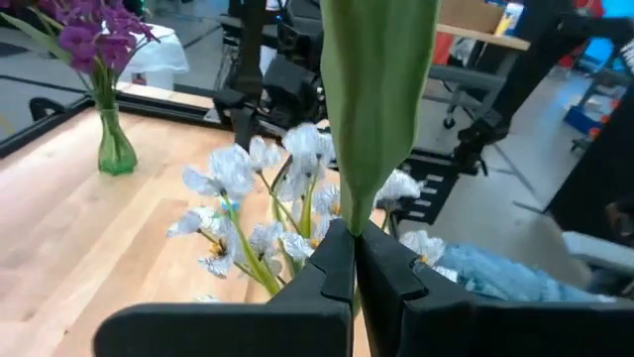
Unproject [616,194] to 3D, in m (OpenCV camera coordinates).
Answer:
(1.716, 0.075, 1.833)

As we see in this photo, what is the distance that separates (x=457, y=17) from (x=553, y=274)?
6.189 feet

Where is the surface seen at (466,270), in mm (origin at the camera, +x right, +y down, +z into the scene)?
(340, 205, 741)

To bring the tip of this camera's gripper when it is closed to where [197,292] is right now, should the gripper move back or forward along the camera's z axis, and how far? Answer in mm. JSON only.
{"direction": "forward", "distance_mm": 329}

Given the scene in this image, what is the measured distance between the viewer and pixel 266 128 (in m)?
0.416

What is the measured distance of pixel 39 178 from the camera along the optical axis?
1.828 ft

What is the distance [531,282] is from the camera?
0.744m

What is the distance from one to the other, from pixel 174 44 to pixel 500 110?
2.292 m

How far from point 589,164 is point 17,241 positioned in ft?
8.808

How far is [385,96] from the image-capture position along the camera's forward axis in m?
0.079

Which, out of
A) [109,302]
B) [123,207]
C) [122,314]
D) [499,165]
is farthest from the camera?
[499,165]

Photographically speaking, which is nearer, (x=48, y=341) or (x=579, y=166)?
(x=48, y=341)

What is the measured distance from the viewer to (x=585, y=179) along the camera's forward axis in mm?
2059

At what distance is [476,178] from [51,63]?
4.151 metres

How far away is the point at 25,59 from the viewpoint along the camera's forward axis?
3105 millimetres

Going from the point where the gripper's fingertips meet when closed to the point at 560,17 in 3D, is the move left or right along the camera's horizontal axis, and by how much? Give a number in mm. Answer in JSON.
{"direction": "right", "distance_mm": 460}

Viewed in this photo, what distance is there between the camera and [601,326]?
3.5 centimetres

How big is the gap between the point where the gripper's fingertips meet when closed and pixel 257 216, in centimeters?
49.2

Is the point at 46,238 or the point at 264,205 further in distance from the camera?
the point at 264,205

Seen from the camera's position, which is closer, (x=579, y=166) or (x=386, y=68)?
(x=386, y=68)

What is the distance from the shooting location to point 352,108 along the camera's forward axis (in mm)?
80

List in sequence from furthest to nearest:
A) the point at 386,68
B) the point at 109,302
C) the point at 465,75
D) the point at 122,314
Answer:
the point at 465,75, the point at 109,302, the point at 386,68, the point at 122,314

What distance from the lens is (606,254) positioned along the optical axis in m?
0.899

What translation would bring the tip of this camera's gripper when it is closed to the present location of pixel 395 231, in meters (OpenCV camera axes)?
(0.137, 0.077, 0.511)

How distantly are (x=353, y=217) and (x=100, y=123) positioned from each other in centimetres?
84.2

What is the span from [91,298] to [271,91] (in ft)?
1.136

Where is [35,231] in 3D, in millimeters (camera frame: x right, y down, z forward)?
(-420, 73, 469)
